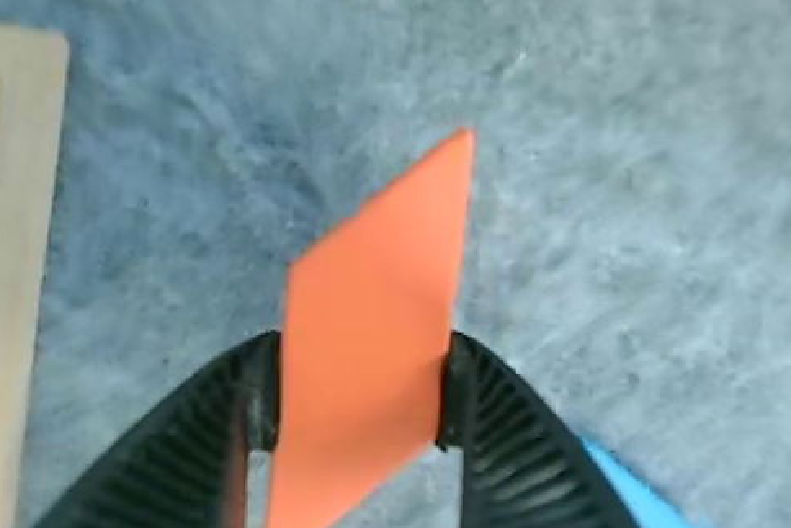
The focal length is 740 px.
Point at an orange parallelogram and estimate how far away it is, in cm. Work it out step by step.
Position in the image: (371, 290)
Endpoints: (284, 340), (443, 358)
Size in pixels = √((443 − 284)² + (358 − 340)²) = 160 px
Actual size ≈ 2.5 cm
Distance = focal length × actual size ÷ size in pixels = 740 × 2.5 ÷ 160 = 11.6 cm
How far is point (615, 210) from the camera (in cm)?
15.8
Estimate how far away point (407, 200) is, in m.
0.109
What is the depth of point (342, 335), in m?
0.112
